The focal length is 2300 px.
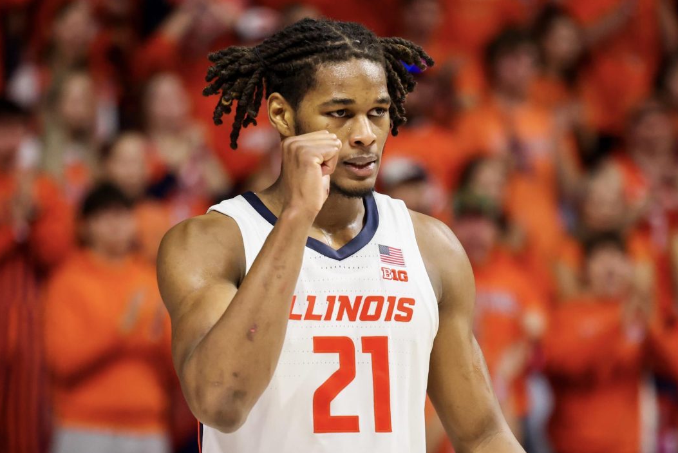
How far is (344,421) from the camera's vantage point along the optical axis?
232 inches

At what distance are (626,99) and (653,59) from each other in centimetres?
77

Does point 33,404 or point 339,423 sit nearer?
point 339,423

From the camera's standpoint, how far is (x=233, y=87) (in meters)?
6.41

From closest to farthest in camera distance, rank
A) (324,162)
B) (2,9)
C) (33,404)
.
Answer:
(324,162) < (33,404) < (2,9)

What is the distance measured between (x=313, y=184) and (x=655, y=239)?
973cm

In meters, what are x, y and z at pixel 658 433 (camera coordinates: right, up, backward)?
(1.90, -1.23, -13.65)

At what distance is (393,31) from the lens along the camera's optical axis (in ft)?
54.4

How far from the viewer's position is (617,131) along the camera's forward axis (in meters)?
17.2

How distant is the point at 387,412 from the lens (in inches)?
236

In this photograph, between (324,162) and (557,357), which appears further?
(557,357)

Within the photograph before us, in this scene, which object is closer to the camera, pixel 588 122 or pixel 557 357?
pixel 557 357

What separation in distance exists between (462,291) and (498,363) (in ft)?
20.9

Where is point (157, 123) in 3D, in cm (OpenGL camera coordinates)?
(-110, 62, -1387)

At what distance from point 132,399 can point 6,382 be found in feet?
2.24

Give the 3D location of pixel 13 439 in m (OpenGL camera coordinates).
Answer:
(-1.65, -1.08, -11.63)

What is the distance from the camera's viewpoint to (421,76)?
15.0 meters

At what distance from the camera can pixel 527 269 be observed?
1386 cm

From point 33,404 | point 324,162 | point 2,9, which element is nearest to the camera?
point 324,162

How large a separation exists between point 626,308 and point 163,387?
2.98 metres

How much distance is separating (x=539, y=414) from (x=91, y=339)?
372 centimetres

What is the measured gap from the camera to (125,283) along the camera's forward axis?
1185 centimetres

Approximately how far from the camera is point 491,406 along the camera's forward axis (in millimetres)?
6336
